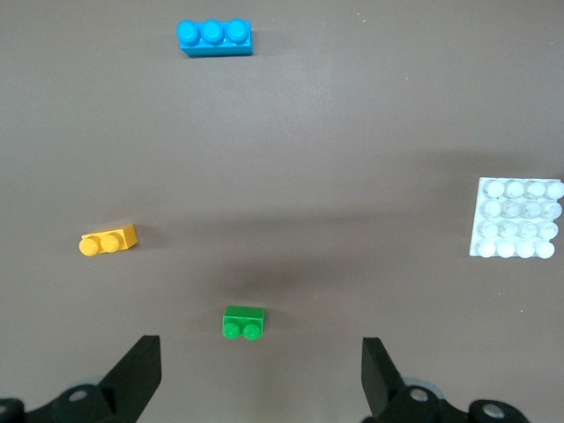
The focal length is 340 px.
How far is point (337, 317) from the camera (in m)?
0.573
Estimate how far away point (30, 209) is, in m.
0.523
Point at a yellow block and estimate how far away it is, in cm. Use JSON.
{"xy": [112, 240], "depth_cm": 48.4}
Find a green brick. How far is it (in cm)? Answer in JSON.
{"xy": [245, 321], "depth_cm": 52.7}
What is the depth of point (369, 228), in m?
0.543
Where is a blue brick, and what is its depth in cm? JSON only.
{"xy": [210, 37], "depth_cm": 43.6}
